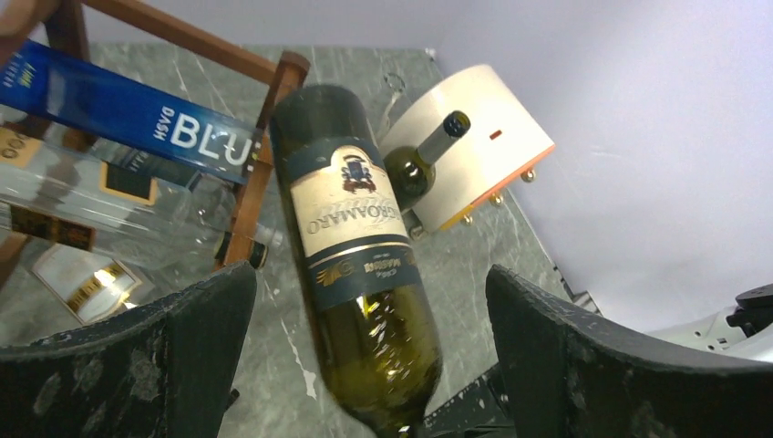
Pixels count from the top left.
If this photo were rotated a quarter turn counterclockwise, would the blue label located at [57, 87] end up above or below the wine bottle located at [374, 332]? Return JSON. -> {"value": "below"}
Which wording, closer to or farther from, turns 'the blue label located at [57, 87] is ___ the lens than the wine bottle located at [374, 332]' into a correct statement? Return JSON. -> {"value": "farther from"}
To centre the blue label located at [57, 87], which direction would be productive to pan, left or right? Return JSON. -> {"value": "left"}
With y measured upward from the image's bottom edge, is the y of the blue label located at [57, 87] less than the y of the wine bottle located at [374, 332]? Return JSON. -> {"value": "no"}
